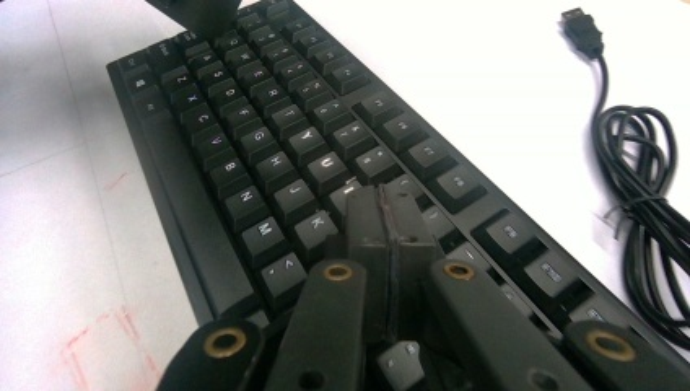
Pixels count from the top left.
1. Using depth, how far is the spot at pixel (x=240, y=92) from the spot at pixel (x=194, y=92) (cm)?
2.6
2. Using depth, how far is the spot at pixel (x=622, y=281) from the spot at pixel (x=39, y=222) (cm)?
26.6
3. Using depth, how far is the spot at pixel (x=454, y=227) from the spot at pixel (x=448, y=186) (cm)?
1.8
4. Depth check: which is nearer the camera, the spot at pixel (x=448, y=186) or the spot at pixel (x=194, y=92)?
spot at pixel (x=448, y=186)
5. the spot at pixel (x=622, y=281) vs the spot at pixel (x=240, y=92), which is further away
spot at pixel (x=240, y=92)
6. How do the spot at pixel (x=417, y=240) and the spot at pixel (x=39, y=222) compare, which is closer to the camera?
spot at pixel (x=417, y=240)
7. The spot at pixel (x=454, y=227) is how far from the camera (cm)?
13.5
